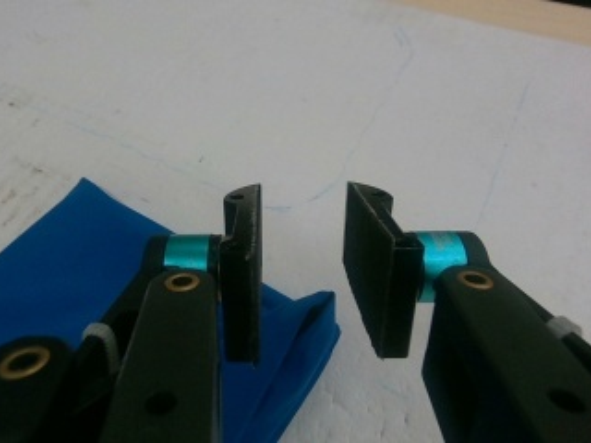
**Determine whether the spot at pixel (418, 113) is located at a distance greater than 10cm from the camera.**
Yes

**How far is the spot at pixel (270, 207) to the spot at pixel (582, 170)? Report lengths in centimeters.**
16.1cm

**Identify the one closer to the camera: the spot at pixel (32, 159) or the spot at pixel (126, 259).**
The spot at pixel (126, 259)

**which one closer to camera, the spot at pixel (590, 290) or the spot at pixel (231, 47)?**
The spot at pixel (590, 290)

**What's the distance to the spot at pixel (582, 170) from the camera position? Report lengths in centimeters.**
21.6cm

**In three-dimensional space, how far apart are the spot at pixel (231, 47) and the spot at pixel (32, 159)? Report lengths in centimeters.**
15.5cm

